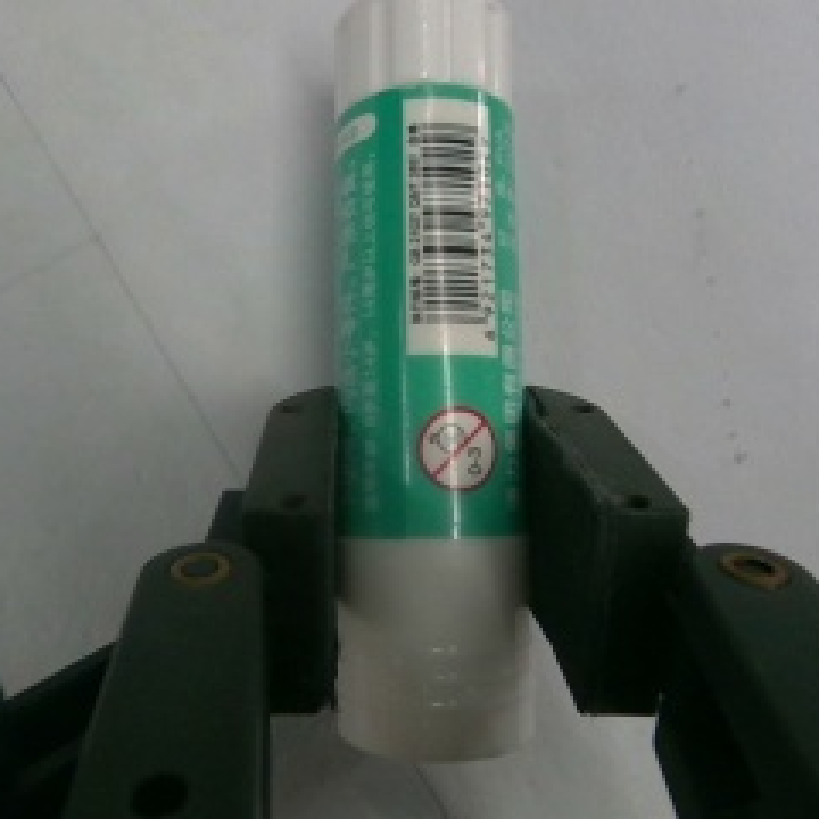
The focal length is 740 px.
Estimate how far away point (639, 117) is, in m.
0.124
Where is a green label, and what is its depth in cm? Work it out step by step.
Location: (428, 349)
Edge pixels: (429, 87), (429, 537)
Apparent size = 537 − 87 = 450 px
Actual size ≈ 4.7 cm
Depth = focal length × actual size / apparent size = 740 × 4.7 / 450 = 7.7 cm
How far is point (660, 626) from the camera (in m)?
0.070
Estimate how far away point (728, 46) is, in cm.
12.6
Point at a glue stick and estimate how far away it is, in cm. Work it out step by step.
Location: (431, 691)
Edge pixels: (340, 380), (521, 379)
Apparent size = √((521 − 340)² + (380 − 379)²) = 181 px
Actual size ≈ 2.0 cm
Depth = focal length × actual size / apparent size = 740 × 2.0 / 181 = 8.2 cm
